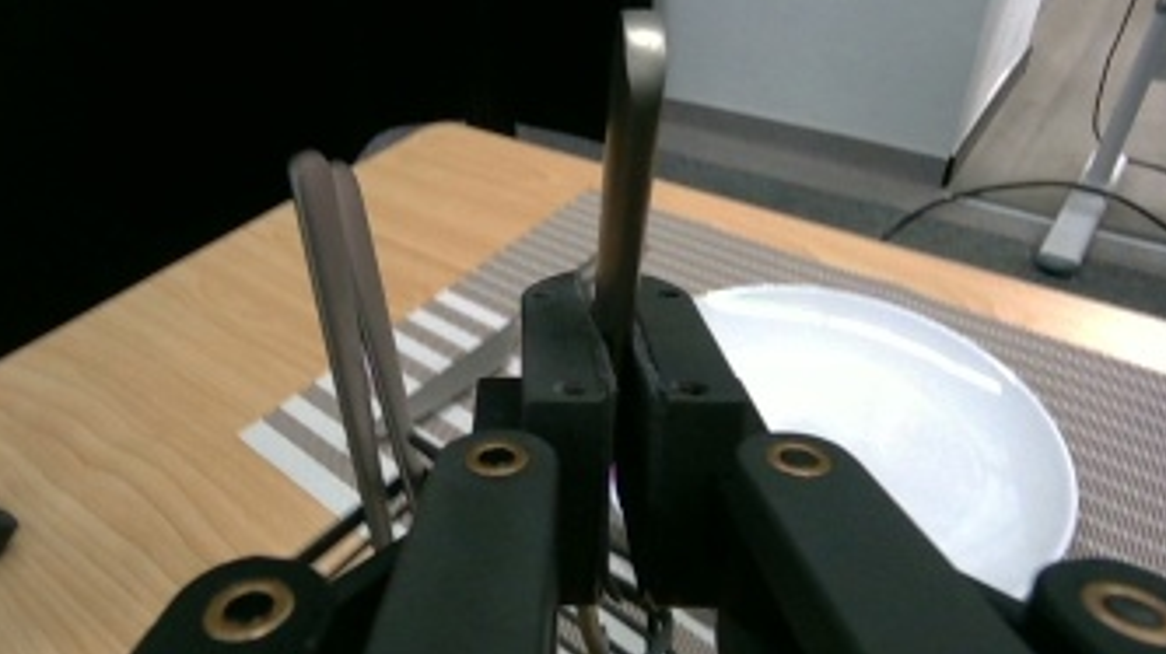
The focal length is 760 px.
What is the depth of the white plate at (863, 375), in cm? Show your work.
Physical size ≈ 18.3 cm
Edge pixels: (741, 287), (1070, 532)
Size in pixels = sqrt((1070 - 741)^2 + (532 - 287)^2) = 410 px
Depth = focal length * physical size / size in pixels = 760 * 18.3 / 410 = 33.9 cm
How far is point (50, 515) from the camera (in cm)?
35.3
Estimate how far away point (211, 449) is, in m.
0.378
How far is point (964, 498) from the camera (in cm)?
31.4
